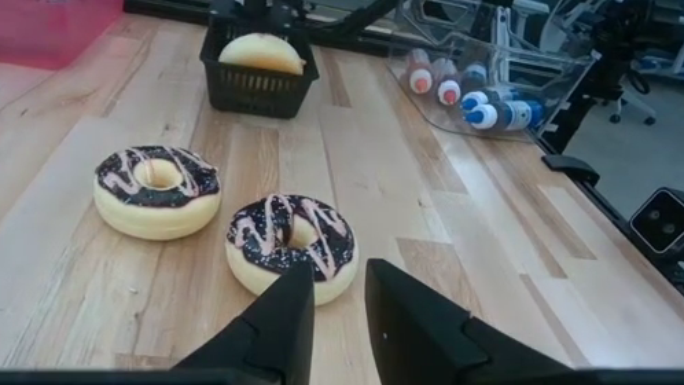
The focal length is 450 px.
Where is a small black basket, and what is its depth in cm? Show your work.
Position in the image: (253, 91)
Edge pixels: (203, 62), (311, 82)
Apparent size = √((311 - 203)² + (82 - 62)²) = 110 px
True size ≈ 10.2 cm
Depth = focal length × true size / apparent size = 450 × 10.2 / 110 = 41.7 cm
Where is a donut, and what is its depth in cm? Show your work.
Position in the image: (155, 183)
Edge pixels: (94, 193), (220, 193)
Apparent size = 220 - 94 = 126 px
True size ≈ 7.8 cm
Depth = focal length × true size / apparent size = 450 × 7.8 / 126 = 27.9 cm
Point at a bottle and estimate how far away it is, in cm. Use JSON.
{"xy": [503, 117], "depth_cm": 52.0}
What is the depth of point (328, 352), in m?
0.243
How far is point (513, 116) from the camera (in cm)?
52.6
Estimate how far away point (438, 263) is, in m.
0.323
